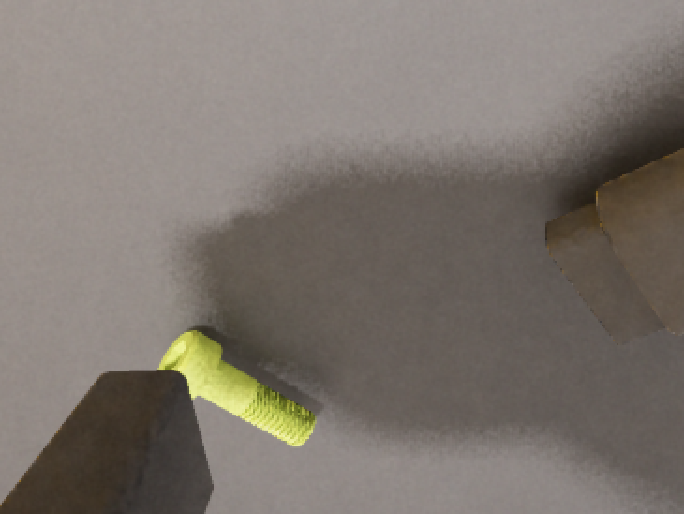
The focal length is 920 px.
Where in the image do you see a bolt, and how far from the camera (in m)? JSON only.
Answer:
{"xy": [237, 389], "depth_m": 0.135}

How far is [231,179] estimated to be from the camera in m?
0.116

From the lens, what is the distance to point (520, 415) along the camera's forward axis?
14.3 cm

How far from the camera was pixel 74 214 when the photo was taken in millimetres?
123

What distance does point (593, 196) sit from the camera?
112 mm

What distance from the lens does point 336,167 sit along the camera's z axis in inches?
4.46

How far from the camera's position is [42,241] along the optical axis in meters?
0.127

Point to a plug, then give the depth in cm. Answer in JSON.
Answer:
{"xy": [681, 242], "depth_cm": 10.2}

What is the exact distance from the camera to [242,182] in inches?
4.59

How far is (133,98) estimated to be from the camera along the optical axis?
110 mm
